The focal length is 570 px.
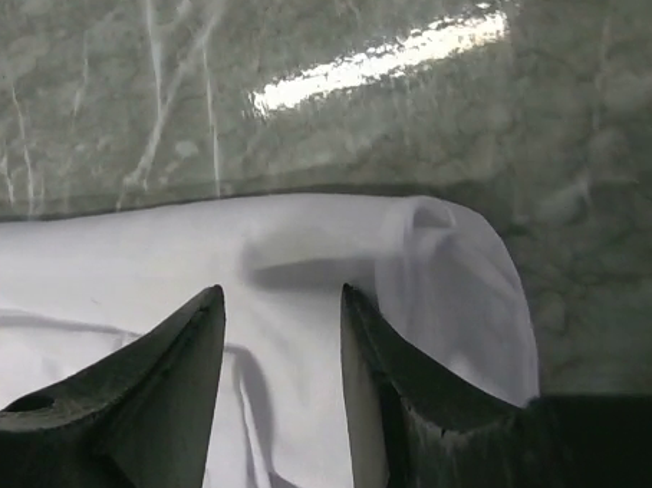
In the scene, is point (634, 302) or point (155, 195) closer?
point (634, 302)

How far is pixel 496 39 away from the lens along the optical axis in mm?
116

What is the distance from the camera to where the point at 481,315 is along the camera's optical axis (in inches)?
5.29

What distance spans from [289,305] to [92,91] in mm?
97

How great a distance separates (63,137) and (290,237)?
0.335 feet

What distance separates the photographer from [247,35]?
14.5 centimetres

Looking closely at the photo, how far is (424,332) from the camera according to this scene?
0.458ft

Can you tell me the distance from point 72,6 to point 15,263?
0.110 meters

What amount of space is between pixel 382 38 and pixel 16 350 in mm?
218

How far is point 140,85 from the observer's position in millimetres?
171

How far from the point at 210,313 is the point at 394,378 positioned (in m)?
0.057

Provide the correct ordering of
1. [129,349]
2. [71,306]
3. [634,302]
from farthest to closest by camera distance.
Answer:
[71,306]
[634,302]
[129,349]

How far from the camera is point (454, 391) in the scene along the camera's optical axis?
0.273ft

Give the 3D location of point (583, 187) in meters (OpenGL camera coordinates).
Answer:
(0.053, 0.012, -0.117)

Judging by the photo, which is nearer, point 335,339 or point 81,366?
point 335,339

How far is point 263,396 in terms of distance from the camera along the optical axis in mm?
180

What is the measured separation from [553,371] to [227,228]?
3.73 inches

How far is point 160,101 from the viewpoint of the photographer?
16.9 centimetres

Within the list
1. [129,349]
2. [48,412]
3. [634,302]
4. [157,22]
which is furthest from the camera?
[157,22]

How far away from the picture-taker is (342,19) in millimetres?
131

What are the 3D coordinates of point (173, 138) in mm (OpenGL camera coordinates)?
(-47, 32, -171)

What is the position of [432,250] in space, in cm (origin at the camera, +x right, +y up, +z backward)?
(2.5, -0.1, -13.4)

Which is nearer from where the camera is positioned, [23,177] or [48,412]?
[48,412]
